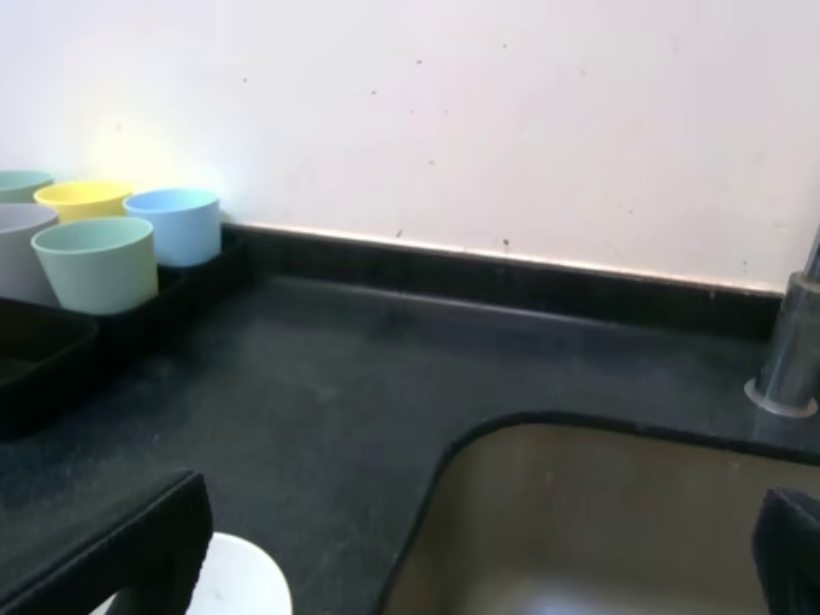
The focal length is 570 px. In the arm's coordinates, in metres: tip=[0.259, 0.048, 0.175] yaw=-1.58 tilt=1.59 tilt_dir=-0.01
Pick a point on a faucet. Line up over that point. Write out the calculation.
Faucet: at (810, 341)
Spot straight below the gripper: below the image
Gap right in the image ≈ 0.203 m
Gap up in the image ≈ 0.237 m
Image right, in the arm's axes = (cos(yaw), sin(yaw)) = (cos(-1.58), sin(-1.58)) = (-0.009, -1.000)
Image up, in the arm's axes = (-sin(yaw), cos(yaw)) = (1.000, -0.009)
Move = gap right × image right + gap up × image up = 0.203 × (-0.009, -1.000) + 0.237 × (1.000, -0.009) = (0.235, -0.205) m
New position = tip + move = (0.259, 0.048) + (0.235, -0.205) = (0.494, -0.157) m
Distance to move = √(0.235² + (-0.205)²) = 0.312 m
Already lined up (within 0.02 m)? 0.312 ≥ 0.02, so no
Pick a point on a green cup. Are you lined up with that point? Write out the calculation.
Green cup: at (90, 273)
Spot straight below the gripper: below the image
Gap right in the image ≈ -0.274 m
Gap up in the image ≈ 0.272 m
Image right, in the arm's axes = (cos(yaw), sin(yaw)) = (cos(-1.58), sin(-1.58)) = (-0.009, -1.000)
Image up, in the arm's axes = (-sin(yaw), cos(yaw)) = (1.000, -0.009)
Move = gap right × image right + gap up × image up = -0.274 × (-0.009, -1.000) + 0.272 × (1.000, -0.009) = (0.274, 0.272) m
New position = tip + move = (0.259, 0.048) + (0.274, 0.272) = (0.533, 0.320) m
Distance to move = √(0.274² + 0.272²) = 0.386 m
Lined up (within 0.02 m)? 0.386 ≥ 0.02, so no
